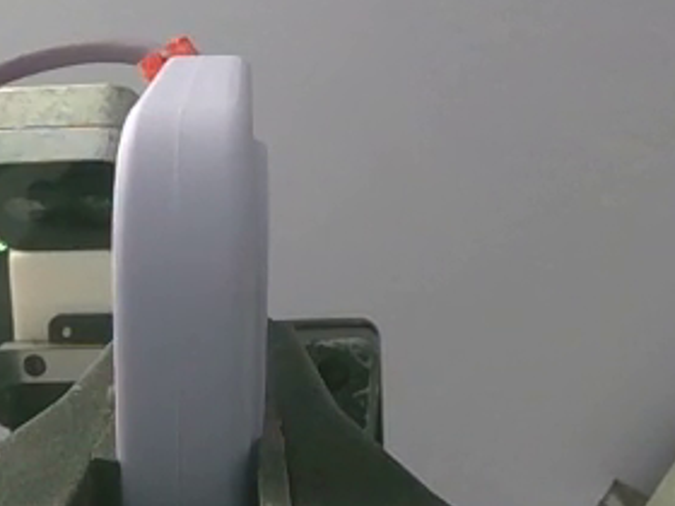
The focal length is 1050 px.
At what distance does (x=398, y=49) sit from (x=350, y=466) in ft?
2.218

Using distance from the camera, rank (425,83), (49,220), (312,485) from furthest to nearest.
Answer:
(425,83)
(49,220)
(312,485)

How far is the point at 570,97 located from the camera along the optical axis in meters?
0.752

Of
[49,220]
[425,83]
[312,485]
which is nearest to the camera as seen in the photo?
[312,485]

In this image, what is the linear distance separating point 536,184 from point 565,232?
4.1 centimetres

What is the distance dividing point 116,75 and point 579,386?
0.406 metres

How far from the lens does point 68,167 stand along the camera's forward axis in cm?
23.6

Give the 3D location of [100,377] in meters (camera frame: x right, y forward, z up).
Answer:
(-0.026, 0.115, -0.014)

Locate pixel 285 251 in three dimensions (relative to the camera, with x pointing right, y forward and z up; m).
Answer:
(-0.040, 0.771, 0.001)

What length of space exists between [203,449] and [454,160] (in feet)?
2.223

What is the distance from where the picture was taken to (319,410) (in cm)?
10.6

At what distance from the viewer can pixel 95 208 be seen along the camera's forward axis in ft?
0.836

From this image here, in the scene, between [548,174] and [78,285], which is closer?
[78,285]

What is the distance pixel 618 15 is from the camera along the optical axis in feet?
2.433

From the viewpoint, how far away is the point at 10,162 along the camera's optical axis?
23.2 cm

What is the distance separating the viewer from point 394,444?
0.796 m

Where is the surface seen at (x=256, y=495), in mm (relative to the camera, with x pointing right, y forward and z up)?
(-7, 86, -20)

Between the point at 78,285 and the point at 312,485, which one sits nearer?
the point at 312,485

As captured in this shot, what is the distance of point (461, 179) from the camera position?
0.762 meters

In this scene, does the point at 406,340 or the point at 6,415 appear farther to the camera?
the point at 406,340

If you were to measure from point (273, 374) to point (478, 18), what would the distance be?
658 mm

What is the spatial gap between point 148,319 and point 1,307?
0.246 metres

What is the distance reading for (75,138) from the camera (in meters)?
0.234
